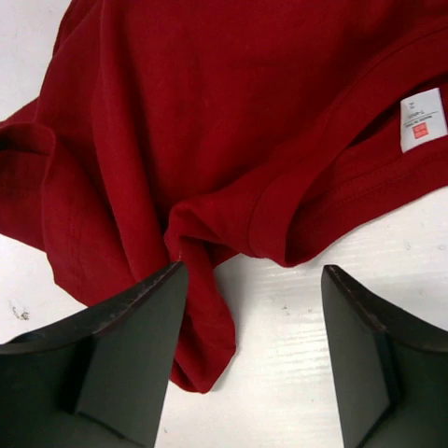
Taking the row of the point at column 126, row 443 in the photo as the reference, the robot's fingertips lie above it.
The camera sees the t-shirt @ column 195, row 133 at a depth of 20 centimetres.
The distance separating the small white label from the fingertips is 12 centimetres.
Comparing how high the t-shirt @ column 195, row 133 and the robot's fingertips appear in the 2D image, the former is higher.
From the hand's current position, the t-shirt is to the left.
